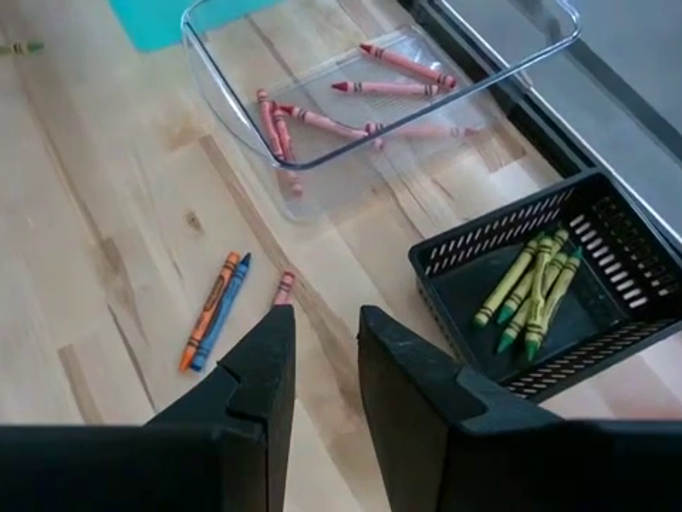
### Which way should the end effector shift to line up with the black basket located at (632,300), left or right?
Right.

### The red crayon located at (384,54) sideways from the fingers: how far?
Right by 7.4 centimeters.

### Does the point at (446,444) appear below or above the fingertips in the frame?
Below.

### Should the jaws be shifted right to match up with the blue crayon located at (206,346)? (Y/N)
N.

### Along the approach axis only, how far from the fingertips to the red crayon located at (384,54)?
35.5 centimeters.

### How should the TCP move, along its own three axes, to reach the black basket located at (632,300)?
Right by 22.7 centimeters / down by 8.7 centimeters / forward by 19.0 centimeters.

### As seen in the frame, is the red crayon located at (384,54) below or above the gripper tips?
Above.

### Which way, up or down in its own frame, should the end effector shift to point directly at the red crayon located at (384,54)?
Up.

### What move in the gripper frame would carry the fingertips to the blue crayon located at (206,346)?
Left by 6.8 centimeters / down by 11.6 centimeters / forward by 17.9 centimeters.

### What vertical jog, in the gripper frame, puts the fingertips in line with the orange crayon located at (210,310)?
Down by 9.8 centimeters.

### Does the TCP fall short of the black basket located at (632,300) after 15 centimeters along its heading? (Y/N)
Y.

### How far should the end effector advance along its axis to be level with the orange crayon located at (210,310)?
19.6 centimeters.

